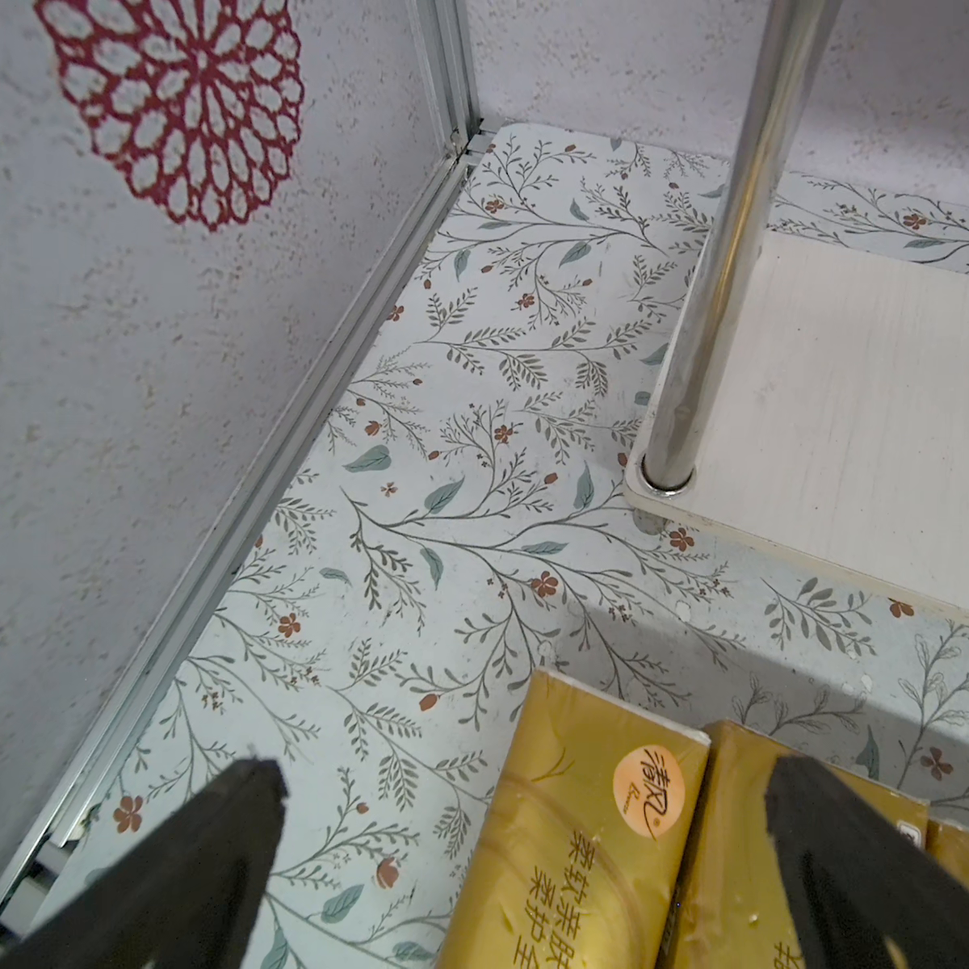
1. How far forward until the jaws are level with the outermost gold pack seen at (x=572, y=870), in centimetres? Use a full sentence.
The remaining forward travel before the fingers are even with the outermost gold pack seen at (x=572, y=870) is 6 cm.
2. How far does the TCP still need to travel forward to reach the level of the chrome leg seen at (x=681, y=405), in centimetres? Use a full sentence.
Measured along the approach axis, the fingertips are short of the chrome leg seen at (x=681, y=405) by 15 cm.
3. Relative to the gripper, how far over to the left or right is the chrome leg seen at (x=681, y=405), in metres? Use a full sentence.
The horizontal offset in the image from the tool tip to the chrome leg seen at (x=681, y=405) is 0.06 m to the right.
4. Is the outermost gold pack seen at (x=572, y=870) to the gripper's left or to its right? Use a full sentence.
In this image, the outermost gold pack seen at (x=572, y=870) sits on the gripper's right.
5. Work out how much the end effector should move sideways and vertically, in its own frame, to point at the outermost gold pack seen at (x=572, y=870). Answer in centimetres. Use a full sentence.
To center the outermost gold pack seen at (x=572, y=870) on the tool axis, the gripper moves 1 cm to the right and 13 cm down.
